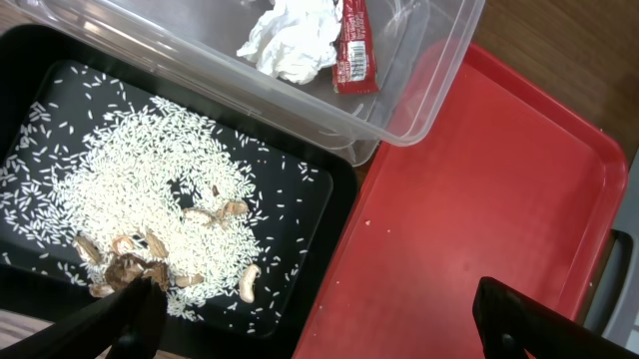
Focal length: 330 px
**Question:** How far apart are the fingertips and the red-and-white wrapper? In inches, please. Number only.
**Answer:** 9.1

**Question:** Approach-axis distance from fingertips to the white tissue, please. In inches, please. Number only.
**Answer:** 8.4

**Question:** left or right for the white tissue
**Answer:** left

